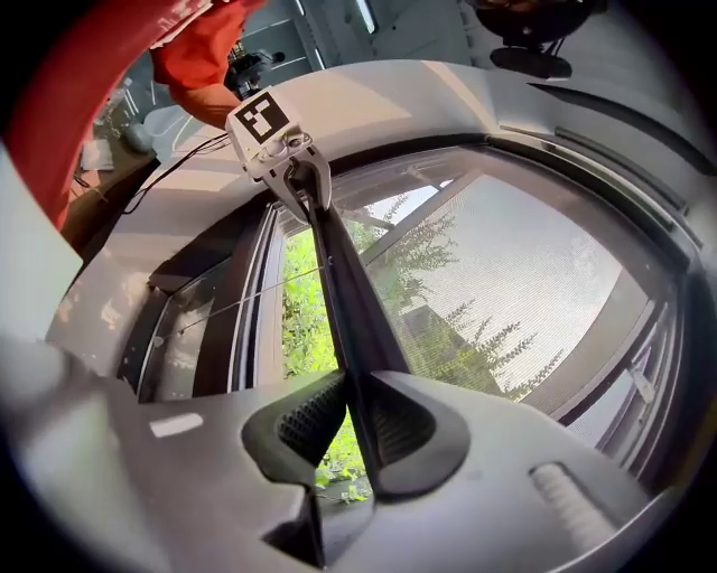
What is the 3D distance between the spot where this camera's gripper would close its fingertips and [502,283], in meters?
0.41

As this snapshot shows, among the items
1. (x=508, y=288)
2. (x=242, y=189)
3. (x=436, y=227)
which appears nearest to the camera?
(x=508, y=288)

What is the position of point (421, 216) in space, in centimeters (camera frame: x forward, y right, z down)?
(53.7, 22.0, -24.7)

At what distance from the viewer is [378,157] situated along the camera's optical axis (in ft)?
1.29

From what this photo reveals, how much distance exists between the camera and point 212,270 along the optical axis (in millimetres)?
492

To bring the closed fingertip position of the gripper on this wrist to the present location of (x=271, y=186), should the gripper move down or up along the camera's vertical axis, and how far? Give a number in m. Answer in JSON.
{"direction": "up", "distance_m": 0.200}

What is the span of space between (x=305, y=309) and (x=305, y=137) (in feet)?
1.99

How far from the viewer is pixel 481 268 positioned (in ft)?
1.22

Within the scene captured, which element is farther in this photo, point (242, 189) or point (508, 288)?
point (242, 189)

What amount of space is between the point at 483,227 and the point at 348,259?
0.46m

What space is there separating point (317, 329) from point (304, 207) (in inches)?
19.75

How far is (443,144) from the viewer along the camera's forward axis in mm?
388

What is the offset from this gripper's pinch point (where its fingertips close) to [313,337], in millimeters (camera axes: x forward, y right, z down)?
(500, -159, 130)

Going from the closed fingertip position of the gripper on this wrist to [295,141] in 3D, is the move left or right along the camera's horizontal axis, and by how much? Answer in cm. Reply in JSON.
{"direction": "left", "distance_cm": 7.6}

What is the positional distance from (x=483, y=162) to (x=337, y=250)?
0.67 m

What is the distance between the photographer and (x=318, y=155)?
215mm

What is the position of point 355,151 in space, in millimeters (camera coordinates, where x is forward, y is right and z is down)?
(388, -6, -372)

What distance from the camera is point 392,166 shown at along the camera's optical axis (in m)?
0.41

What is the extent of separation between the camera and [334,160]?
39.1cm

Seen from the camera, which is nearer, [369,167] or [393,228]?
[369,167]

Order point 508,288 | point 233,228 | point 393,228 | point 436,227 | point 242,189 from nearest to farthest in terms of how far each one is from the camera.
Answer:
point 508,288, point 242,189, point 233,228, point 436,227, point 393,228

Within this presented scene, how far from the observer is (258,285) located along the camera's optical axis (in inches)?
8.69

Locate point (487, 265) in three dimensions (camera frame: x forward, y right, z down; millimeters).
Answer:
(361, 325, -56)

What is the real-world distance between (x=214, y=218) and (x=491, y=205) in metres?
0.82

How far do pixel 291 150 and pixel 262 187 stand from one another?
0.887 feet

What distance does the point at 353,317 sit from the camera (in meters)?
0.13

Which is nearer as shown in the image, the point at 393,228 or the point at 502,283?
the point at 502,283
